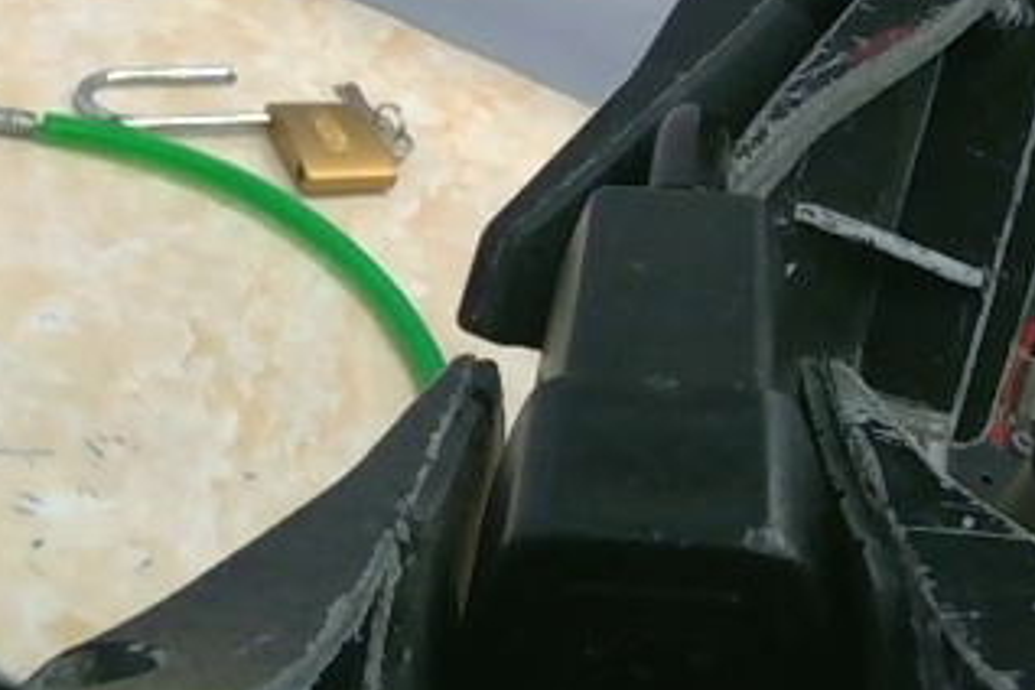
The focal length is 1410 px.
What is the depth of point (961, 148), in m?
0.202
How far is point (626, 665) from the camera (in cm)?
9.4
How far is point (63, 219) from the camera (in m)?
0.567
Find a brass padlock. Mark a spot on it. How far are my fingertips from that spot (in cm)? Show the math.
Where the fingertips would meet: pixel (651, 395), depth ≈ 14.9 cm
Brass padlock: pixel (336, 138), depth ≈ 65.7 cm
Ahead = object depth - fingertip depth = 65.7 - 14.9 = 50.8 cm
Right of the fingertips ≈ -14.7 cm
Down from the fingertips ≈ -5.3 cm
Total distance = √(ahead² + right² + down²) = √(50.8² + (-14.7)² + (-5.3)²) = 53.1 cm
